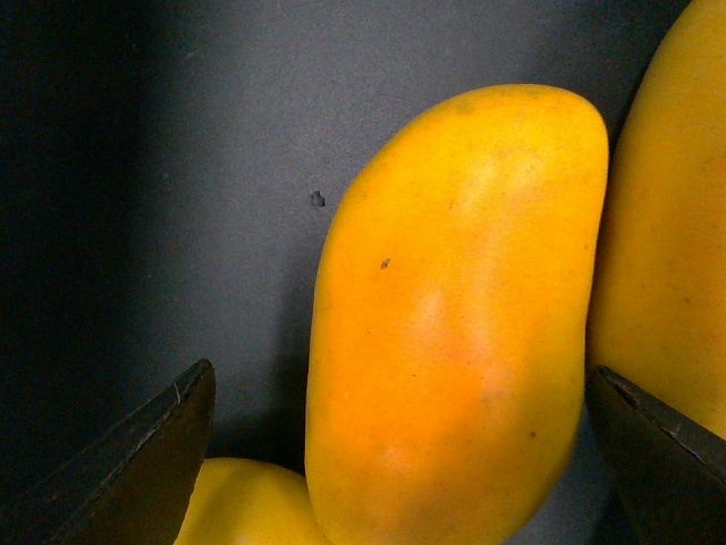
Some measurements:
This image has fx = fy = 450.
What's the depth to the mango seen at (455, 228) in cm? Answer: ~7.9 centimeters
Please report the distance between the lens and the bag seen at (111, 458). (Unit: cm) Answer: Can't see any bag
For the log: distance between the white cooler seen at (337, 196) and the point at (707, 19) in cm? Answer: Not in view
